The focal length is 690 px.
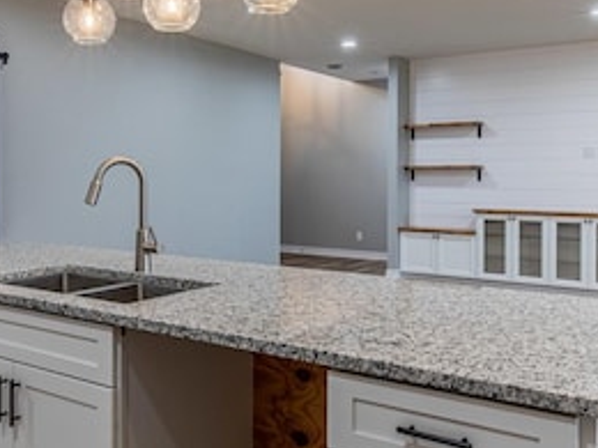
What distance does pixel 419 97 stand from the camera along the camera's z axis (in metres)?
8.41

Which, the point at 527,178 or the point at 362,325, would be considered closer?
the point at 362,325

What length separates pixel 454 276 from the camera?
26.3 ft

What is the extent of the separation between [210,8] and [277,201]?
317cm

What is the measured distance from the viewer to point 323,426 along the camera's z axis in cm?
226

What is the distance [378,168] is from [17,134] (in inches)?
236

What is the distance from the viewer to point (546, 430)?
127 centimetres

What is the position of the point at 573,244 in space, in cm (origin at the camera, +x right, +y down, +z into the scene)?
(272, 18, 731)

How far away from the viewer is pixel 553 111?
300 inches

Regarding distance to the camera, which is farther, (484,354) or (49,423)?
(49,423)

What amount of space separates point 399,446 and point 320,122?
933 cm

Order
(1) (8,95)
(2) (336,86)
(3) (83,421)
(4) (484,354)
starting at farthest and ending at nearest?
(2) (336,86)
(1) (8,95)
(3) (83,421)
(4) (484,354)

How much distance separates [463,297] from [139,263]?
1.11 m

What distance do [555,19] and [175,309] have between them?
5.60 meters

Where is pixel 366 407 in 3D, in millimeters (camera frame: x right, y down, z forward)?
(131, 369, 1455)

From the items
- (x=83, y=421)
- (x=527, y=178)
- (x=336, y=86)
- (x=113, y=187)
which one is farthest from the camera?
(x=336, y=86)

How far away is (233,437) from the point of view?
2223 millimetres

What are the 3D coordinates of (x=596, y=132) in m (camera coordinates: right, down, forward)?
(3.02, -0.97, 7.42)

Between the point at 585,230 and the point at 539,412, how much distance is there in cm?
636

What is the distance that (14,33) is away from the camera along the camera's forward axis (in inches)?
197

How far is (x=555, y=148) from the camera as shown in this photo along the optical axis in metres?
7.64

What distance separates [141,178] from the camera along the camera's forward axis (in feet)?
7.96

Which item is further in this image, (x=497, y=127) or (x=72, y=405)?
(x=497, y=127)
